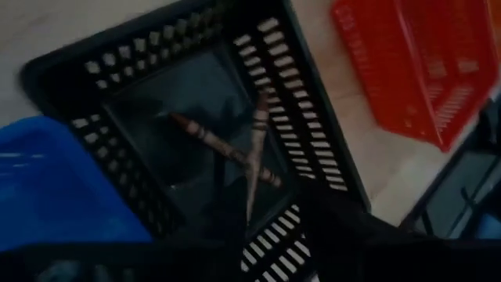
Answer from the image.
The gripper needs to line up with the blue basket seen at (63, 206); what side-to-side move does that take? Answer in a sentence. The off-center distance of the blue basket from the gripper centerline is 11.0 cm left.
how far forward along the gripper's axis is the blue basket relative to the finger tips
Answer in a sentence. To be level with the blue basket, the gripper must still advance 1.7 cm.
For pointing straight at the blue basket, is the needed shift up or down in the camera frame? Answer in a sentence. As shown by the wrist cam, the gripper reaches the blue basket in aim by moving down.
